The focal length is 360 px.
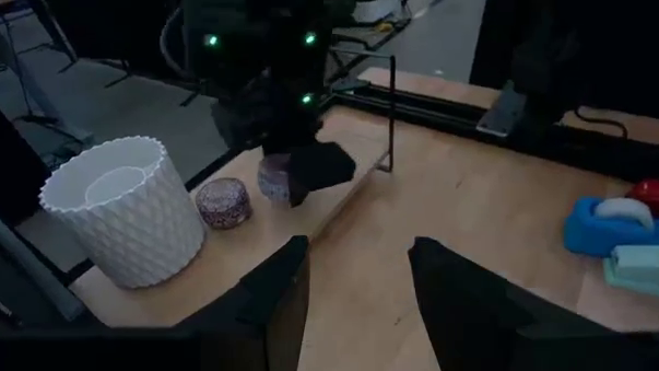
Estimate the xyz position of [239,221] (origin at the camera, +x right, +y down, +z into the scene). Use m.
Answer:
(-0.109, 0.044, 0.429)

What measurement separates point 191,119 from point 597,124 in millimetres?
2161

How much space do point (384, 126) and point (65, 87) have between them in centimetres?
330.9

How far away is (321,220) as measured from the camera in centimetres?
43.1

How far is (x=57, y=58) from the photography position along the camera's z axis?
3.433 m

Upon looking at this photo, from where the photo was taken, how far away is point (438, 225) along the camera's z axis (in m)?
0.460

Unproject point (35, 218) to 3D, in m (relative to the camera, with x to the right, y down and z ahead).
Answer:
(-1.423, 0.159, 1.677)

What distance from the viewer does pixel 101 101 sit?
8.582ft

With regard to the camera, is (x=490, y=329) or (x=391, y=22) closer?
(x=490, y=329)

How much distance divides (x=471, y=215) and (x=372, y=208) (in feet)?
0.432

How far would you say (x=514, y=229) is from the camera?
0.446m

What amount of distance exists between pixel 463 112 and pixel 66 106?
9.863 feet

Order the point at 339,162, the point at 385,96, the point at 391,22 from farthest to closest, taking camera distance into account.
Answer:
the point at 391,22
the point at 385,96
the point at 339,162

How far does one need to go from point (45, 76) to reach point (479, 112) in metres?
3.842

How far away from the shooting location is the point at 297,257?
0.088 meters

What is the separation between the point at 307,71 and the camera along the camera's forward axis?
12.79 inches

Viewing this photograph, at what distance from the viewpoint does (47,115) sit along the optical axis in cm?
245.1

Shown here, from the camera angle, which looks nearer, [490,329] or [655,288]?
[490,329]

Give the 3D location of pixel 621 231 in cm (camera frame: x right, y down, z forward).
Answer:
(30.2, 4.8, 36.4)

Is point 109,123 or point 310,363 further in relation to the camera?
point 109,123

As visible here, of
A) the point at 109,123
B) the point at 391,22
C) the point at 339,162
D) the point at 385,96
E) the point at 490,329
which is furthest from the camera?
the point at 391,22

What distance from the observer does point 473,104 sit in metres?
0.654

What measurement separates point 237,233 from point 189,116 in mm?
2099
